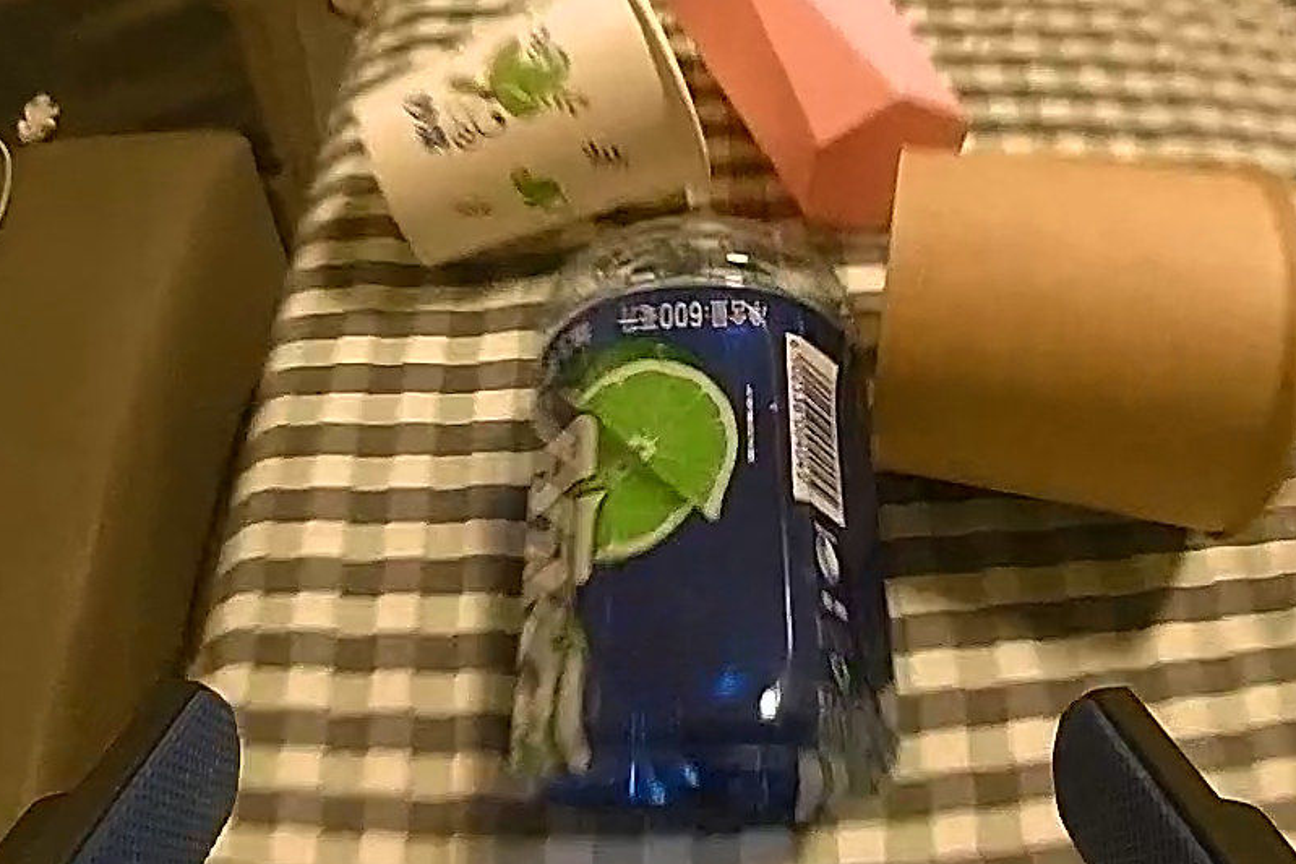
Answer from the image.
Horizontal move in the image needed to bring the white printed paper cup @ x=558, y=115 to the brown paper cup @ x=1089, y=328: right.
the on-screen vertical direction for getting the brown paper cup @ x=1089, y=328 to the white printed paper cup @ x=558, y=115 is up
